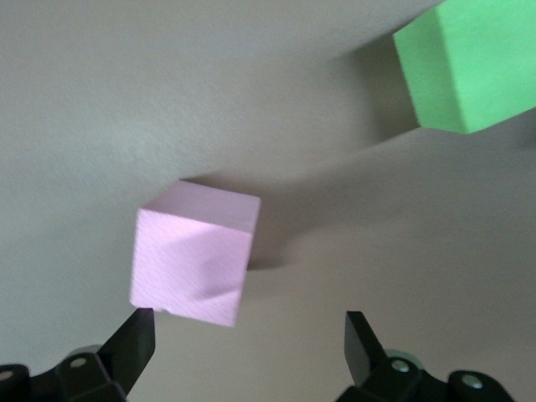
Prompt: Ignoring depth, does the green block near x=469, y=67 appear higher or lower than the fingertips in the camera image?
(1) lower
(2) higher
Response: 2

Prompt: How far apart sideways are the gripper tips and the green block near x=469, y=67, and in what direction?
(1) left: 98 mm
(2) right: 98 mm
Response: 2

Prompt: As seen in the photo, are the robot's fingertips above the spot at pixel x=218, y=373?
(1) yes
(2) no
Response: 1

